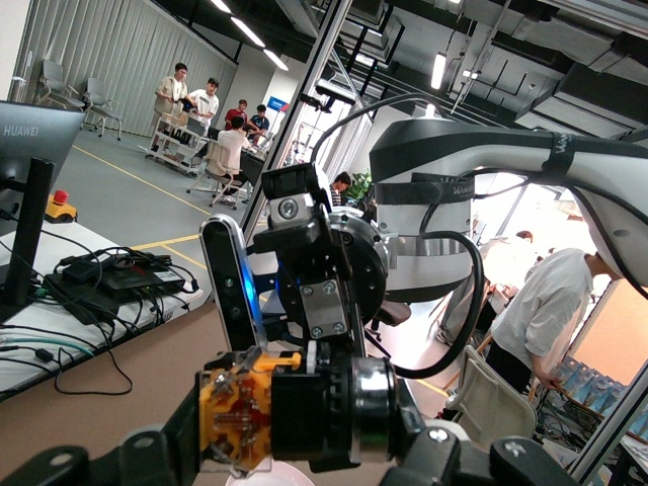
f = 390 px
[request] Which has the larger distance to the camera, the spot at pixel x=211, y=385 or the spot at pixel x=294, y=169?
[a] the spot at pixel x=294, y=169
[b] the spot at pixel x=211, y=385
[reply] a
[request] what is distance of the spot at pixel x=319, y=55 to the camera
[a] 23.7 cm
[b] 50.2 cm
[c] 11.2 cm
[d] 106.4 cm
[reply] d
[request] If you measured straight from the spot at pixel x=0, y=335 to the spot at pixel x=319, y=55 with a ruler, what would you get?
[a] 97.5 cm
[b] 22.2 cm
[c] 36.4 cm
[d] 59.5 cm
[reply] a
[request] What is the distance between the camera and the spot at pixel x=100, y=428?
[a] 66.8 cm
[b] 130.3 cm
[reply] a
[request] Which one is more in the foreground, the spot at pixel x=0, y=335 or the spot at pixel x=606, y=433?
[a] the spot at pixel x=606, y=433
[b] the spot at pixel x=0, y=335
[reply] b
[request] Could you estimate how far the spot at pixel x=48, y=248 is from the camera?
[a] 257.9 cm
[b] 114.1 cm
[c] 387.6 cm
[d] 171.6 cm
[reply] b
